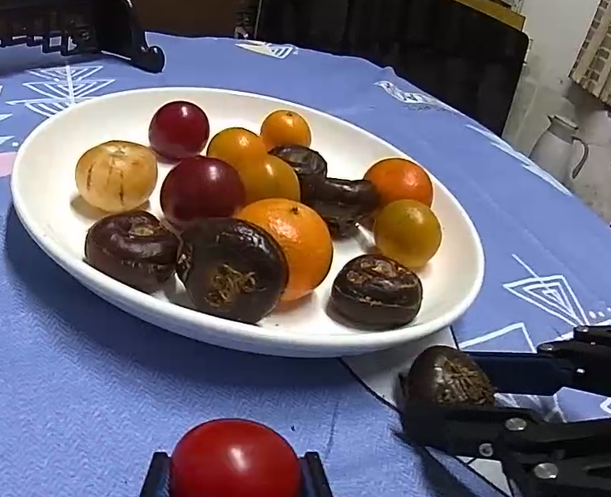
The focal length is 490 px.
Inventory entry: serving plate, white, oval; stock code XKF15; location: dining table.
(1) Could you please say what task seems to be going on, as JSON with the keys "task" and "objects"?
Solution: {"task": "picking up and sorting produce with grippers", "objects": ["red tomato", "dark brown round item"]}
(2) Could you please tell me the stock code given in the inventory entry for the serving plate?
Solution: The stock code for the serving plate is XKF15.
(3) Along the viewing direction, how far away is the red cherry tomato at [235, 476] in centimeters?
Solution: Depth: 9.6 cm.
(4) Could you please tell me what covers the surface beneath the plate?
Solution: A blue patterned tablecloth
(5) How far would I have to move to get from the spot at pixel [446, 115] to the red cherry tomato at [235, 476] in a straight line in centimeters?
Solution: About 60.4 cm.
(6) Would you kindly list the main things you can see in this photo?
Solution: Plate, orange citrus fruits, tomatoes, dark water chestnuts, a peeled pale one, grippers, pitcher
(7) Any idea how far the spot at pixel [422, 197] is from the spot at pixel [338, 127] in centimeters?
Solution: Close to 10.6 cm.
